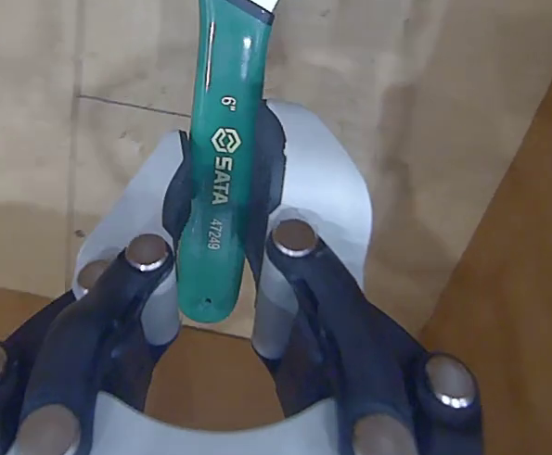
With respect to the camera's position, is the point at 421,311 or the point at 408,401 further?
the point at 421,311

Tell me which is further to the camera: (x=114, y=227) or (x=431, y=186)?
(x=431, y=186)

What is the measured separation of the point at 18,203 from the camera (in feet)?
0.608

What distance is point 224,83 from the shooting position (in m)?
0.107

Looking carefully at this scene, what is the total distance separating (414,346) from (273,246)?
0.030m

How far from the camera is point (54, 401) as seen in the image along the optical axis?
63 mm

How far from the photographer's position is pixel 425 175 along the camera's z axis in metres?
0.188

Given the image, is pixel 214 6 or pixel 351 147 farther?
pixel 351 147

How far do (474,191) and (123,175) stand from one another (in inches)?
5.84

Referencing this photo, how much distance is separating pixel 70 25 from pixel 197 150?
0.083m

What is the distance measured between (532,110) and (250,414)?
0.586 feet

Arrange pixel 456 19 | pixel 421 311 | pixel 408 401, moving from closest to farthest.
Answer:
pixel 408 401 → pixel 456 19 → pixel 421 311

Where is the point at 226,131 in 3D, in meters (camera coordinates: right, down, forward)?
(-0.014, -0.025, 0.113)

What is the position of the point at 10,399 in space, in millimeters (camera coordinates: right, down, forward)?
(-40, 26, 68)

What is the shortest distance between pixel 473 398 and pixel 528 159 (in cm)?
13.8

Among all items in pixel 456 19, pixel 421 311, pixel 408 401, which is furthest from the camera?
pixel 421 311

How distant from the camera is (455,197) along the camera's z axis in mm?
195

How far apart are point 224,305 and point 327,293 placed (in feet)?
0.217

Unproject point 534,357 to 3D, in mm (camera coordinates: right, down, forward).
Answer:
(94, 47, 180)

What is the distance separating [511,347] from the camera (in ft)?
0.629

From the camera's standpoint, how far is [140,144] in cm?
17.6

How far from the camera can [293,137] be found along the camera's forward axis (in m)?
0.105

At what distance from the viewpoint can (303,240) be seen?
88 millimetres
